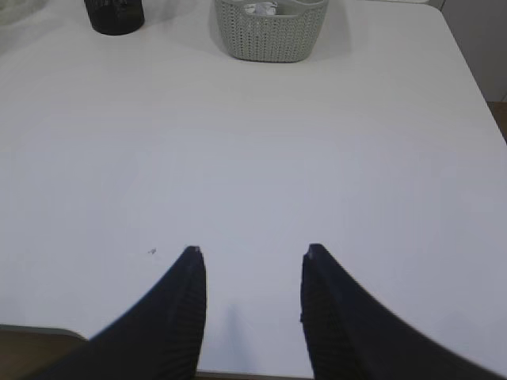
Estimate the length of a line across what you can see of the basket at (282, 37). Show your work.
Actual span: about 13.2 cm
Edges: (220, 31), (319, 31)
Apparent span = 319 - 220 = 99 px
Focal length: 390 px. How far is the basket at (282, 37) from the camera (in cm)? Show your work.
Depth = focal length * actual span / apparent span = 390 * 13.2 / 99 = 52.0 cm
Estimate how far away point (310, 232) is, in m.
0.38
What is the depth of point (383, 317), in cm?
7.9
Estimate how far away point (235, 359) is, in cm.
30.7
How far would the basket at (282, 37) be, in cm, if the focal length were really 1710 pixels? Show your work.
Depth = focal length * actual span / apparent span = 1710 * 13.2 / 99 = 228.0 cm
